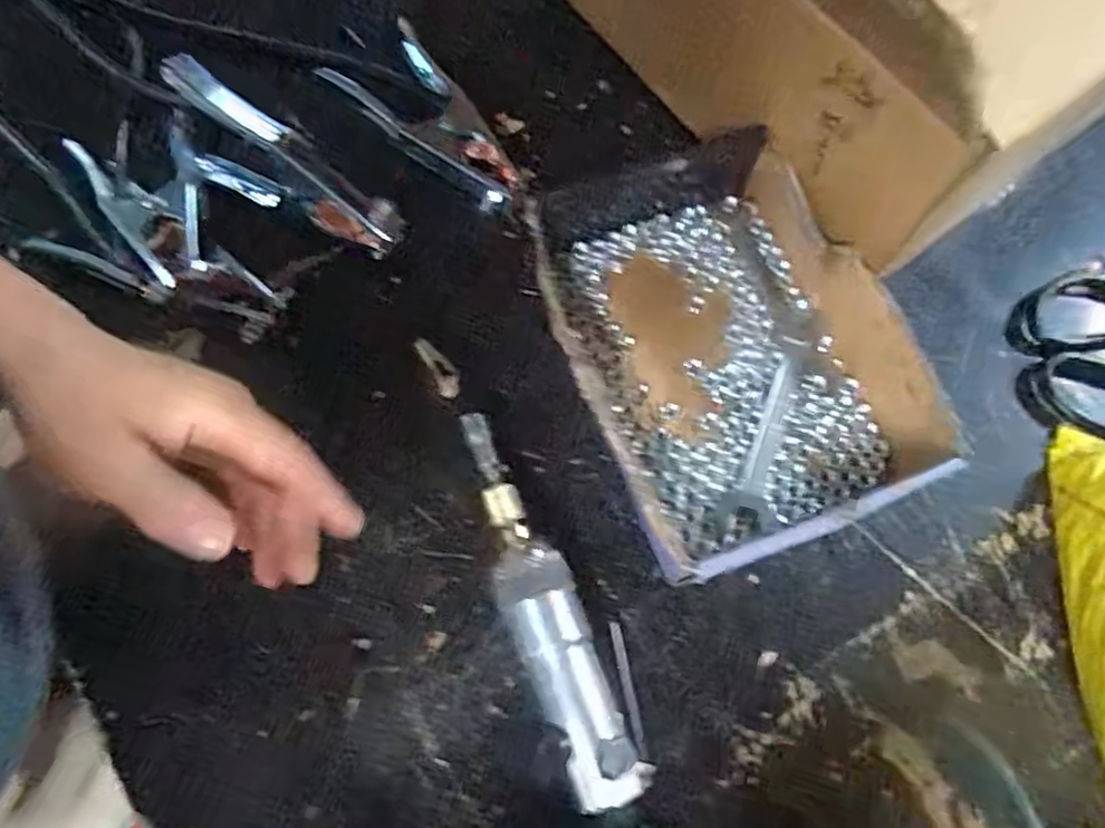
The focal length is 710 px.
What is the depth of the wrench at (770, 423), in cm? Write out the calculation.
Edges: (786, 335), (753, 532)
Physical size parallel to the image plane ~ 12.6 cm
Size in the image = sqrt((786 - 753)**2 + (532 - 335)**2) = 200 px
Distance from the camera = focal length * physical size / size in the image = 710 * 12.6 / 200 = 44.7 cm
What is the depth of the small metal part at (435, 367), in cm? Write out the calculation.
Edges: (421, 337), (452, 399)
Physical size parallel to the image plane ~ 4.6 cm
Size in the image = sqrt((452 - 421)**2 + (399 - 337)**2) = 69 px
Distance from the camera = focal length * physical size / size in the image = 710 * 4.6 / 69 = 47.3 cm
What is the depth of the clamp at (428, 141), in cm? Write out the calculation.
Edges: (397, 27), (520, 182)
Physical size parallel to the image plane ~ 14.2 cm
Size in the image = sqrt((520 - 397)**2 + (182 - 27)**2) = 198 px
Distance from the camera = focal length * physical size / size in the image = 710 * 14.2 / 198 = 50.9 cm
